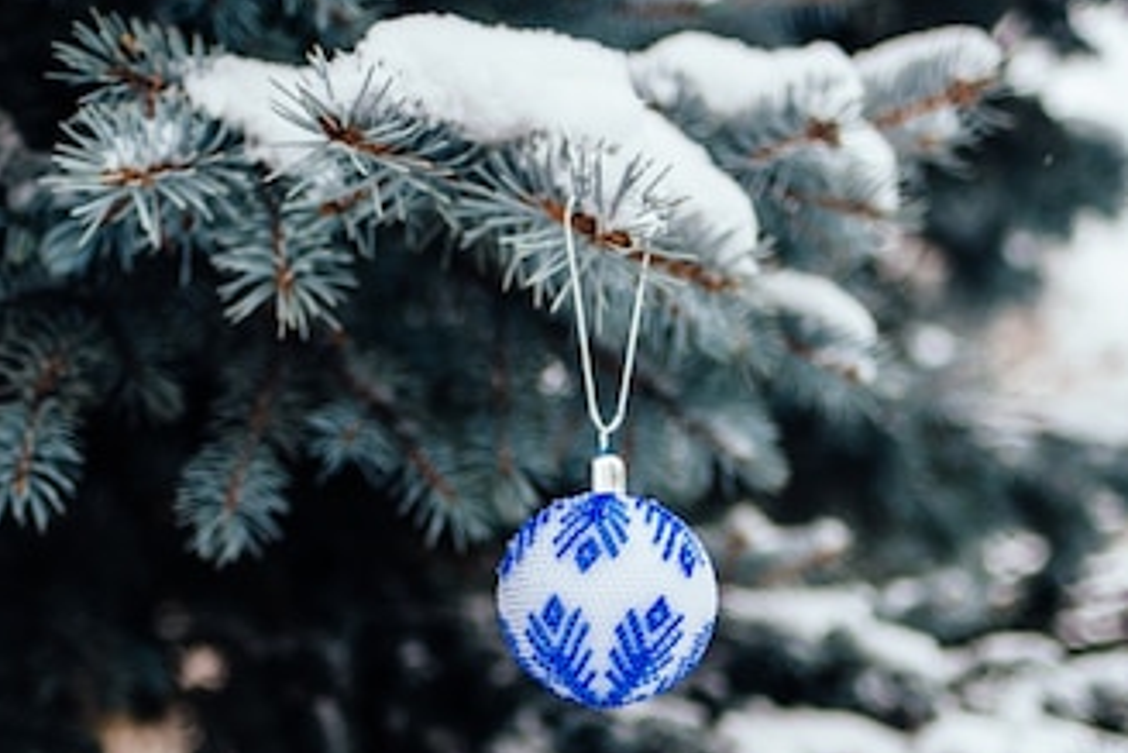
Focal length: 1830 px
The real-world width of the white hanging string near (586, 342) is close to 18 mm.
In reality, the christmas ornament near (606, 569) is 62 mm wide.
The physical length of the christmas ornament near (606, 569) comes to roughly 143 mm.
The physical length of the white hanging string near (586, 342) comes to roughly 74 mm.
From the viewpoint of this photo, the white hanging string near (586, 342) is 581 mm away.
